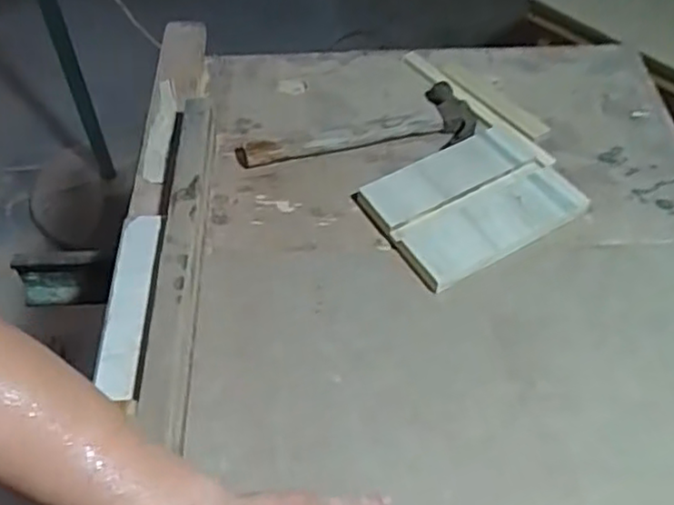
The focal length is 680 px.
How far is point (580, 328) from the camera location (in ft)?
2.034

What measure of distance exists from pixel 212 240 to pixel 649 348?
42.9 cm

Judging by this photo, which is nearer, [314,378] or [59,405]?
[59,405]

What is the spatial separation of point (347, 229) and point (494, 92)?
0.967 feet

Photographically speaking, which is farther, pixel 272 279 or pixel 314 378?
pixel 272 279

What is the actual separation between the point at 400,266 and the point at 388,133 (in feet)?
0.631

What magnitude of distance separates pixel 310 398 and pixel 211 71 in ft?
1.578

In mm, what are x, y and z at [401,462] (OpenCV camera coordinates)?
(51, 166, 532)

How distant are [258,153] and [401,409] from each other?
0.331m

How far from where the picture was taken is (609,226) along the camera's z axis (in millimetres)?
696

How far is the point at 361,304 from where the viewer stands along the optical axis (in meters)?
0.629

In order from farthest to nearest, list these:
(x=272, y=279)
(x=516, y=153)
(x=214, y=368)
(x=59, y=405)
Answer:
(x=516, y=153) > (x=272, y=279) > (x=214, y=368) > (x=59, y=405)

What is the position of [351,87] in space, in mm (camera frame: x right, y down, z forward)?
(19, -206, 844)

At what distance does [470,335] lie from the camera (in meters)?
0.605

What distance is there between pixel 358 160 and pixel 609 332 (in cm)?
31.8

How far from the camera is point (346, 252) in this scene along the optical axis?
0.670 metres

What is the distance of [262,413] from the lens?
0.557 metres

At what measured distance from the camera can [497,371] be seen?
0.583m

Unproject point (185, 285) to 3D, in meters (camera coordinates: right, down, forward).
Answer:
(-0.129, 0.028, 0.575)

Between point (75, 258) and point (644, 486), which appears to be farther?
point (75, 258)

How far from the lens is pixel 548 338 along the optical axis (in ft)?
1.995

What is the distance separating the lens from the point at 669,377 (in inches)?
23.41

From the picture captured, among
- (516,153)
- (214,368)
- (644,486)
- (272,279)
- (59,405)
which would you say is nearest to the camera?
(59,405)
